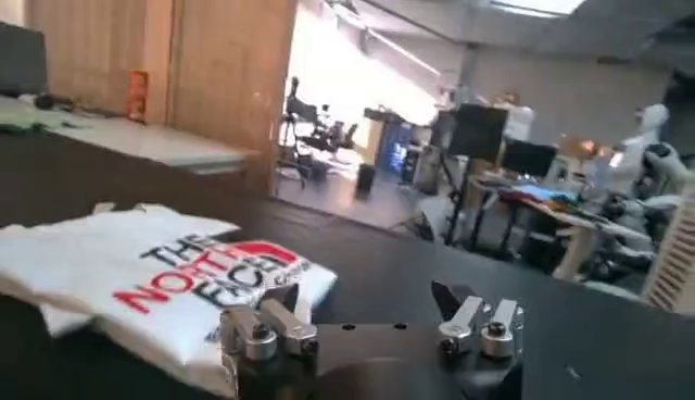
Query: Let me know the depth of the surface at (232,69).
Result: The camera is 158.0cm from the surface at (232,69).
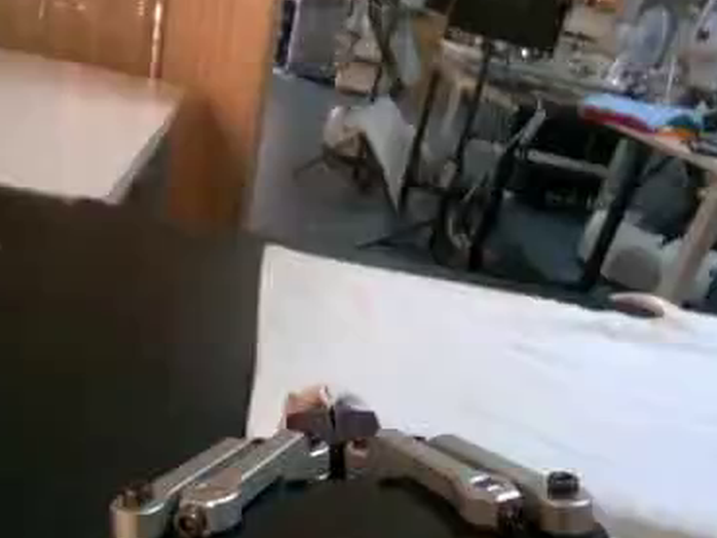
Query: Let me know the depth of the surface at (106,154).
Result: The camera is 68.3cm from the surface at (106,154).
